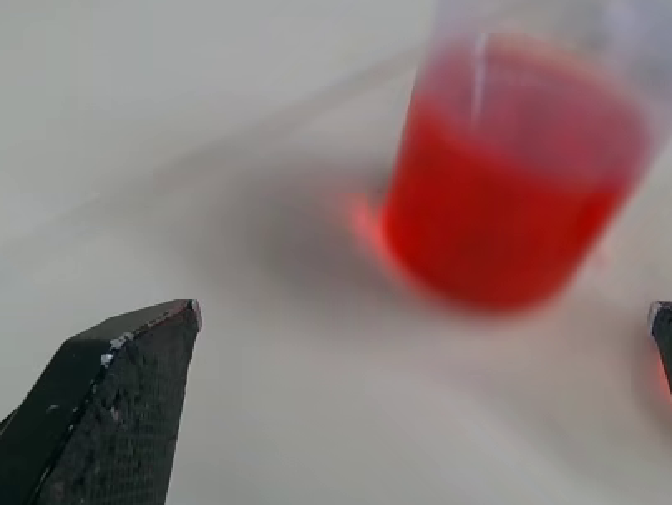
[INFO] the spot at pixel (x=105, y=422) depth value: 68 mm
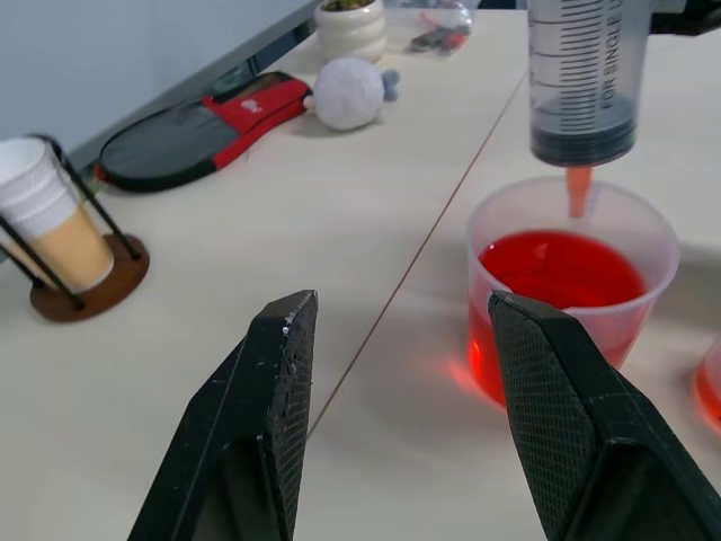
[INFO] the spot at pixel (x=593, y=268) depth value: 225 mm
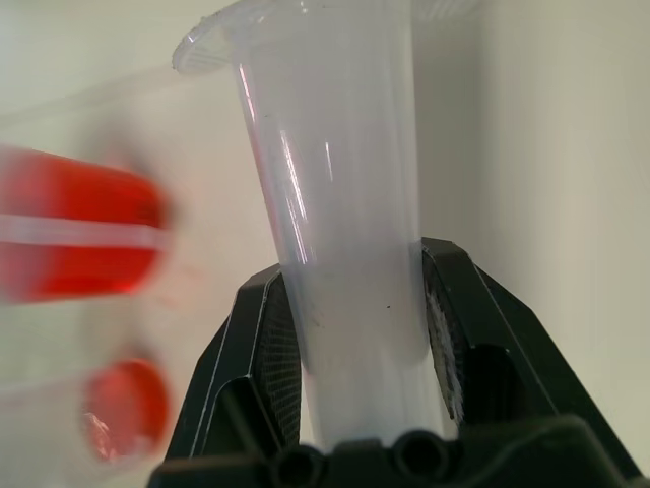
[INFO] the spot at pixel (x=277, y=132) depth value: 81 mm
